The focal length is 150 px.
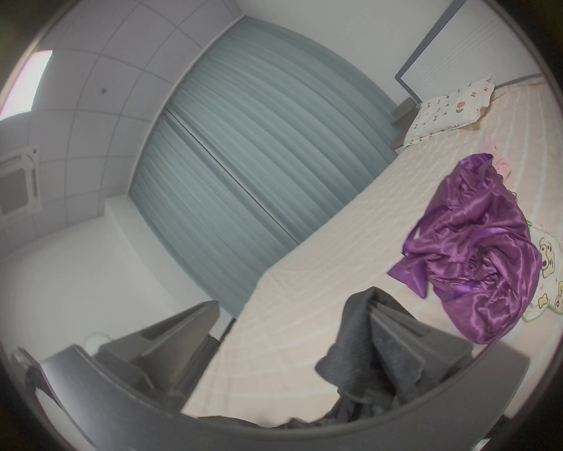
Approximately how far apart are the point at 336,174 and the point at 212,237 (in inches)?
61.44

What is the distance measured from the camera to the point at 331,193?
1.369 meters

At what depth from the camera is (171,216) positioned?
184.1 centimetres

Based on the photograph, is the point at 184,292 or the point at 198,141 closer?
the point at 198,141

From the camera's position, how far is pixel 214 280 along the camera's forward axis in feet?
6.489

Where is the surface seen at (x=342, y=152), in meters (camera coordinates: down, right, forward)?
(-0.674, 0.563, 1.250)

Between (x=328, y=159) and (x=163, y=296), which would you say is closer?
(x=328, y=159)

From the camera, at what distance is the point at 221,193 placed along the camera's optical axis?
1.594m

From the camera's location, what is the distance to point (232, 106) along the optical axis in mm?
1304

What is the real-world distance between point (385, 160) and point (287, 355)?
1.613 m

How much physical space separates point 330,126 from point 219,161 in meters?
1.173

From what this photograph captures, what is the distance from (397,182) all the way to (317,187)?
799mm

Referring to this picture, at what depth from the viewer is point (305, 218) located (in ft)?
4.861

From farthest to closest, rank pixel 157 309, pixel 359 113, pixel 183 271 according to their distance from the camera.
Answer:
pixel 183 271 > pixel 157 309 > pixel 359 113

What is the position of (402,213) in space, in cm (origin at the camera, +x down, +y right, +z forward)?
(-4.6, 42.5, 44.5)

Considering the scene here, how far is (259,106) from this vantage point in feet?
4.144

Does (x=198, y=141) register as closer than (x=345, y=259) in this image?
No

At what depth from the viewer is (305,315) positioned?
451 millimetres

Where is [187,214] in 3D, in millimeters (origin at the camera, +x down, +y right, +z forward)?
(-154, -1209, 1770)

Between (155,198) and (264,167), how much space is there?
173.8 cm

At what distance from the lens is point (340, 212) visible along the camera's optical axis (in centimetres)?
106.1

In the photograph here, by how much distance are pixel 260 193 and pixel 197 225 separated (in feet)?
3.136

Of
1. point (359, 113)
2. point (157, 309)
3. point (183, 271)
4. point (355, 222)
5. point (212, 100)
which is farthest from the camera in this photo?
point (183, 271)
